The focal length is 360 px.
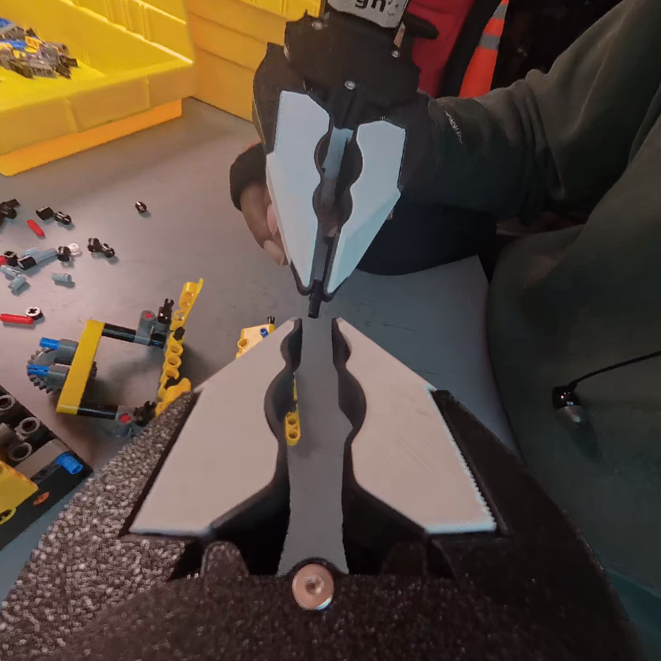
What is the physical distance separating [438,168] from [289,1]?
1.215 feet

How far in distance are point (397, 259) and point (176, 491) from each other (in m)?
0.267

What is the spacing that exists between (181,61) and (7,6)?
0.836 feet

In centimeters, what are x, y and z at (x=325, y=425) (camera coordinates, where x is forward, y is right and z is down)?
(20.8, -0.3, 5.8)

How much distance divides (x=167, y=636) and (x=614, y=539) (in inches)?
8.19

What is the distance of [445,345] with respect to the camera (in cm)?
27.1

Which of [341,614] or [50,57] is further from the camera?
[50,57]

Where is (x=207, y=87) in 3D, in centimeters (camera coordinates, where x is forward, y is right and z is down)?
(41.5, -13.5, -26.3)

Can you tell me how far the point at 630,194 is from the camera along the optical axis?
0.208 m

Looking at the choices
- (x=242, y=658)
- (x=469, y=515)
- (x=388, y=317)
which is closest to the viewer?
(x=242, y=658)

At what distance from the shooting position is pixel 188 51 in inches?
14.12

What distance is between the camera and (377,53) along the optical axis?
8.09 inches

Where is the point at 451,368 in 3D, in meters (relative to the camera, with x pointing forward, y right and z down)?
(0.258, 0.087, 0.029)

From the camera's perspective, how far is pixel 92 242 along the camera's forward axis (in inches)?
9.90

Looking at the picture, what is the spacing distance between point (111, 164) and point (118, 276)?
0.141 metres

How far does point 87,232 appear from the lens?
0.870ft

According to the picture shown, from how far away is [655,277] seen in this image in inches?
7.02

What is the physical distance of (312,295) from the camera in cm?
15.5

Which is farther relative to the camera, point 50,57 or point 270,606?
point 50,57

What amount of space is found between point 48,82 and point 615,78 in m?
0.497

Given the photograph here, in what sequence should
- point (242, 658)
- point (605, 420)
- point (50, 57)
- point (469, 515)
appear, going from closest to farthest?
point (242, 658) → point (469, 515) → point (605, 420) → point (50, 57)

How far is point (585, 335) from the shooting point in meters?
0.203

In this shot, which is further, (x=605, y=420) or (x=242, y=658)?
(x=605, y=420)
